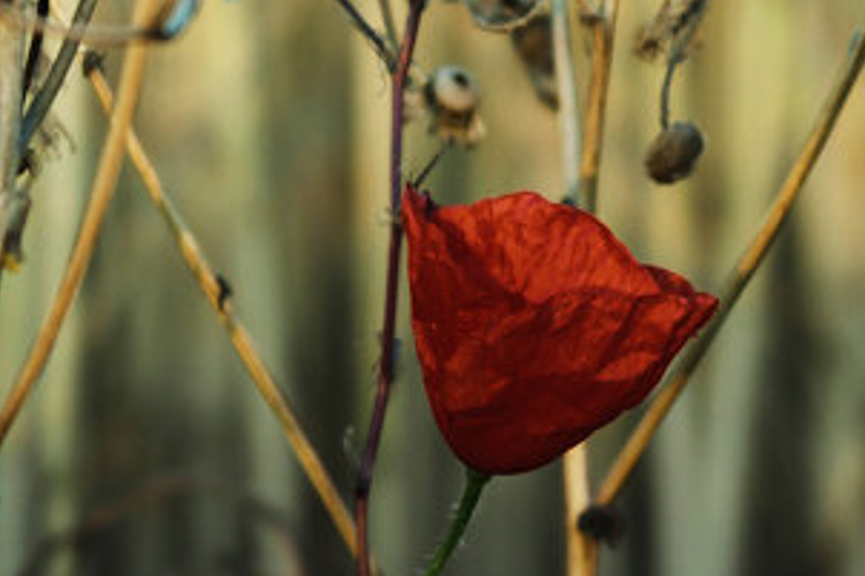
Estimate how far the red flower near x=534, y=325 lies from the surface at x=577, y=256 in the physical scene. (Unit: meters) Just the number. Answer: 0.013
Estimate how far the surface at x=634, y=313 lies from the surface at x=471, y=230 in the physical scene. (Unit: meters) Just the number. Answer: 0.030
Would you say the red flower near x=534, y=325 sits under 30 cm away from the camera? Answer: No
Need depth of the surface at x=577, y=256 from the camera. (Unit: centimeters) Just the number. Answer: 44.4
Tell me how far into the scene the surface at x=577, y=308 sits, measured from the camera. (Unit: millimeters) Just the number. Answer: 444
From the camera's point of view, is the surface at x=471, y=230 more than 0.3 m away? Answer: Yes
